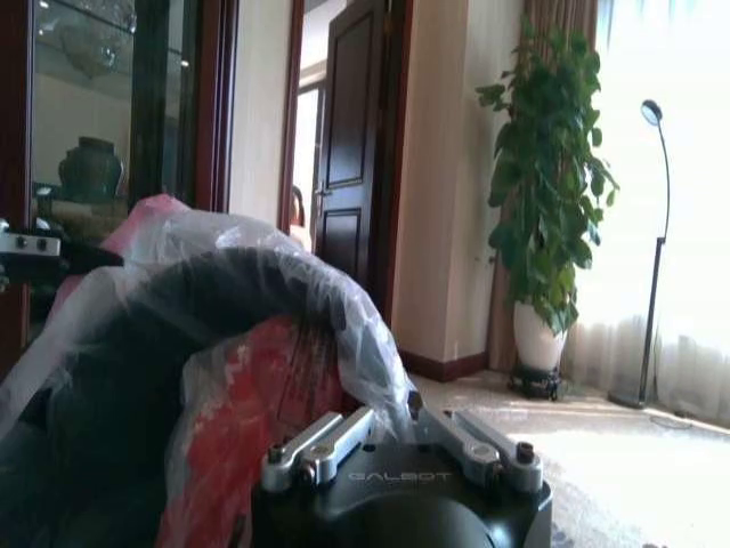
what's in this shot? A wrist-camera view of a room, with a black and silver gripper at the bottom, clear plastic and red material at the left, and a door, furnishings and bright curtains behind.
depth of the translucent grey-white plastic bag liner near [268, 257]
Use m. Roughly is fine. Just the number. 0.2
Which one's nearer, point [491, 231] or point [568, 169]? point [568, 169]
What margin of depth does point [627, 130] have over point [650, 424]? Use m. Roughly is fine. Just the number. 0.5
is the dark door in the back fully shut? No, the dark door is standing open.
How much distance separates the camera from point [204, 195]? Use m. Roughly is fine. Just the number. 1.1
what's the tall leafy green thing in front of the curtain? It's a potted plant.
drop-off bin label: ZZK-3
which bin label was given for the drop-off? ZZK-3
